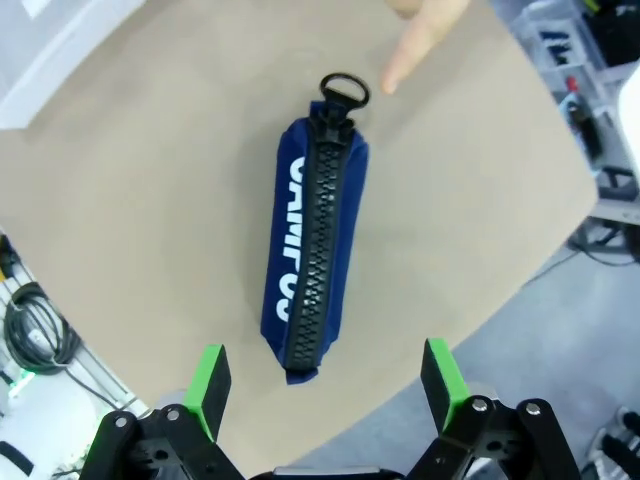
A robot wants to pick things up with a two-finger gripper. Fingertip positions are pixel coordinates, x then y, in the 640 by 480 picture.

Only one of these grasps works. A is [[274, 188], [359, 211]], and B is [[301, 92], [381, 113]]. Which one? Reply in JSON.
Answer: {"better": "A", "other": "off_balance"}

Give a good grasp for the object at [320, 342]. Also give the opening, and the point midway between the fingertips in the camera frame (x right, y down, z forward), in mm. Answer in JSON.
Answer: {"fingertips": [[268, 225], [358, 244]], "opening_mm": 72, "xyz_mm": [-4, -10, 280]}

